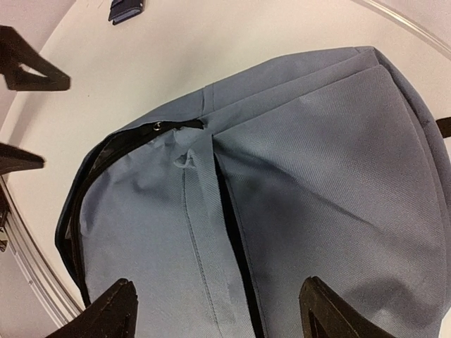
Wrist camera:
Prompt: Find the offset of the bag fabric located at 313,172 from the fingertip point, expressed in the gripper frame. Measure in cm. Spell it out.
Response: Right six centimetres / up two centimetres / forward eight centimetres

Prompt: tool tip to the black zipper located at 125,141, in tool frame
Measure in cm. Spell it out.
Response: Left ten centimetres / up one centimetre / forward sixteen centimetres

